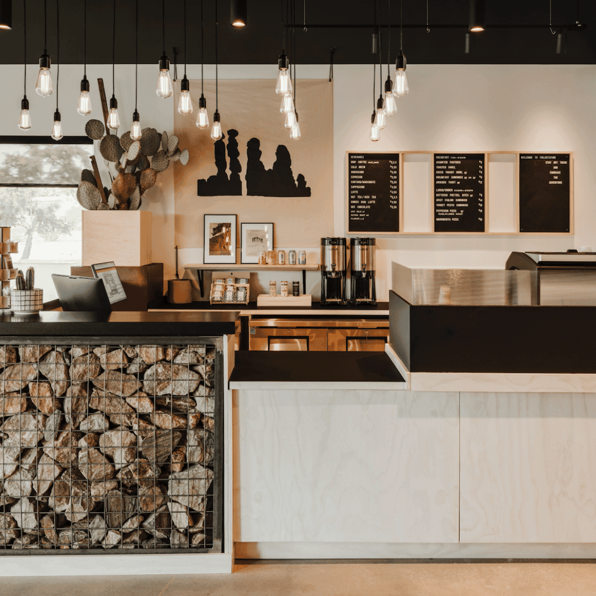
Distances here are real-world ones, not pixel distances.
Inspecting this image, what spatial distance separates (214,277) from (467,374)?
10.0 ft

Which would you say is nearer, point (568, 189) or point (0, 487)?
point (0, 487)

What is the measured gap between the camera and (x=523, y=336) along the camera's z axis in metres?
2.10

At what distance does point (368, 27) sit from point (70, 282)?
2.70 meters

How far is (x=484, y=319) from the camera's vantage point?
6.88 feet

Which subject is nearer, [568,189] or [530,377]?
[530,377]

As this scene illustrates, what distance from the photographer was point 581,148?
4.64 meters

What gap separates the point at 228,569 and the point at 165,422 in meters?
0.65

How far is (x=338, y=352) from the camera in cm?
266

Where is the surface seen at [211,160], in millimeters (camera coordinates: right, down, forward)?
(-758, -1204, 4707)

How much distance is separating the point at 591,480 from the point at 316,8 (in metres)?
3.16

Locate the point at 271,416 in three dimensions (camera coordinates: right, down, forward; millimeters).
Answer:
(-109, 482, 2182)

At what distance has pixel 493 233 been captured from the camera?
15.3ft

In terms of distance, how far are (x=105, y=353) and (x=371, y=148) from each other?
3252mm

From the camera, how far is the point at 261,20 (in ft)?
12.0

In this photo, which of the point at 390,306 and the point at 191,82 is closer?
the point at 390,306

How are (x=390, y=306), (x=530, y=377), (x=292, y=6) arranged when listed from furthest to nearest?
(x=292, y=6), (x=390, y=306), (x=530, y=377)

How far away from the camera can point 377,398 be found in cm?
216

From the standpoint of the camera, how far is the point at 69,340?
83.8 inches

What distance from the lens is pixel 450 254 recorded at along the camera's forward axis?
4734 millimetres

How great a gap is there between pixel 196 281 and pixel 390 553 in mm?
3153

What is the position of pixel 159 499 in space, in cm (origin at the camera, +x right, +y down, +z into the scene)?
(-56, 82, 217)

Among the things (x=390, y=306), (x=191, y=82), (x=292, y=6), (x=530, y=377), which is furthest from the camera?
(x=191, y=82)
